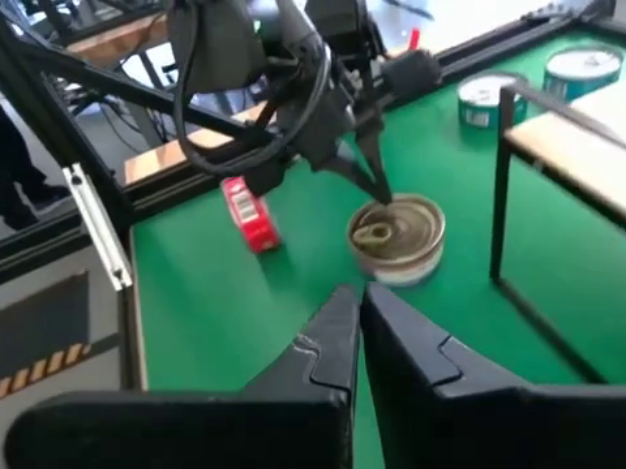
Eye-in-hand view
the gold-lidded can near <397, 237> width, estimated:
3.5 inches
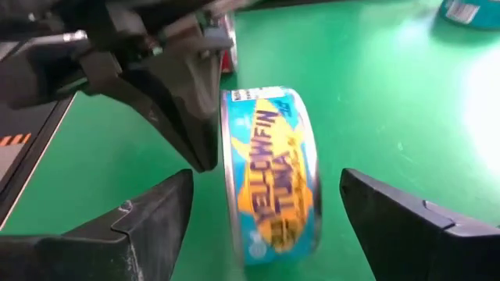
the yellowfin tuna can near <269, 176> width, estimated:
1.4 inches
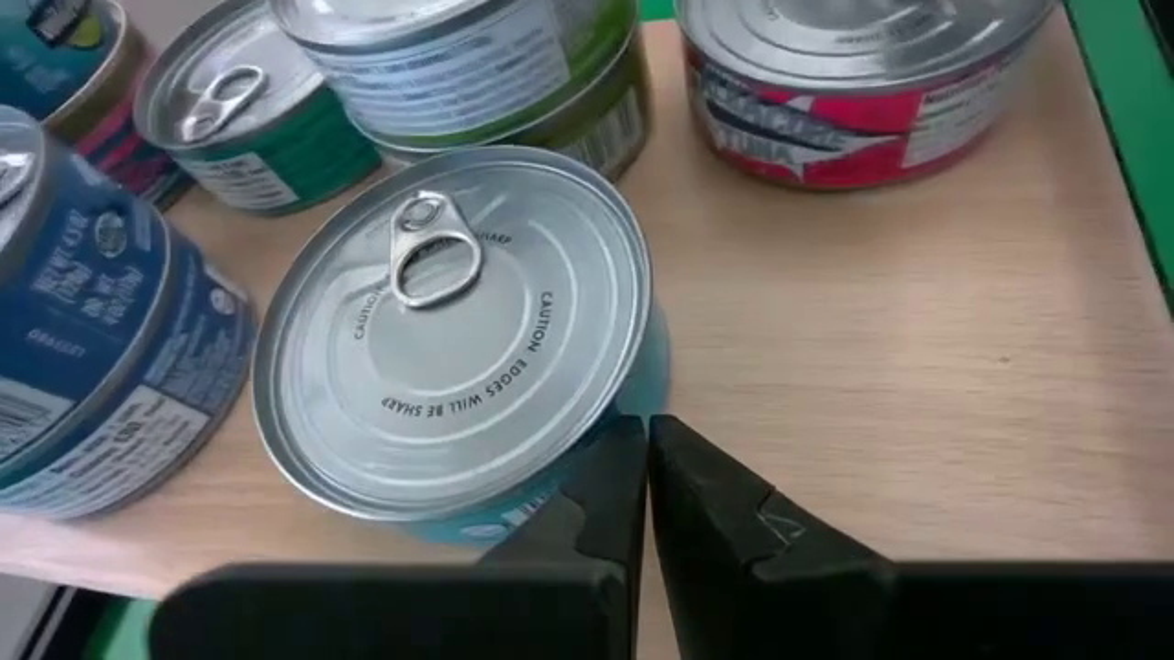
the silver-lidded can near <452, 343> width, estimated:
3.2 inches
